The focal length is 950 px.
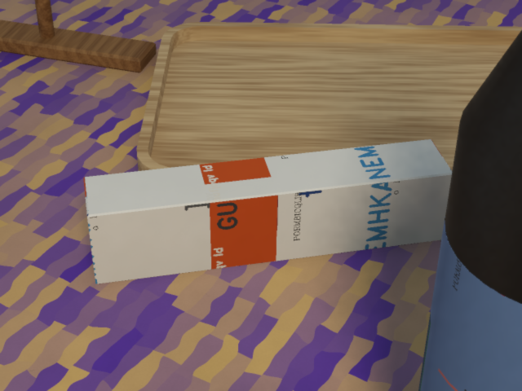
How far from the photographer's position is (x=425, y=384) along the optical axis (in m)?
0.33

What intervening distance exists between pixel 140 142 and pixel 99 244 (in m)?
0.12

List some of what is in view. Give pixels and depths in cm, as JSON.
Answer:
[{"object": "box", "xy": [265, 209], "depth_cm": 49.5}]

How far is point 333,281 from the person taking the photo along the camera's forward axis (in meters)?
0.51

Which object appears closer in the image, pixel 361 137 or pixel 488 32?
pixel 361 137

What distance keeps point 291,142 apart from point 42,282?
0.19 metres

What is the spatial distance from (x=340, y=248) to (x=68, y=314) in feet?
0.49

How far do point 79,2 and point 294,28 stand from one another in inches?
7.47

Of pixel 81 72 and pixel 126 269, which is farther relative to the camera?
pixel 81 72

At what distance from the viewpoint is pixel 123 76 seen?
683 millimetres

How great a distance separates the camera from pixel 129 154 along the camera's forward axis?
0.60m

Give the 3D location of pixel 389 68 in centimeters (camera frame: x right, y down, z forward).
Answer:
(9.3, -9.2, 68.9)

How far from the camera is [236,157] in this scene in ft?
1.95

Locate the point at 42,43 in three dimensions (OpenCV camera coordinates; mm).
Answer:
(-159, -111, 697)

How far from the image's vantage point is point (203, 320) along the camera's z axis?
0.48 metres

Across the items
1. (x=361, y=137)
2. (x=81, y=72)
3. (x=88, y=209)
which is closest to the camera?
(x=88, y=209)

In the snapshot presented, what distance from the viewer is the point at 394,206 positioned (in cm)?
51.2

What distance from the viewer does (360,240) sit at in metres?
0.52
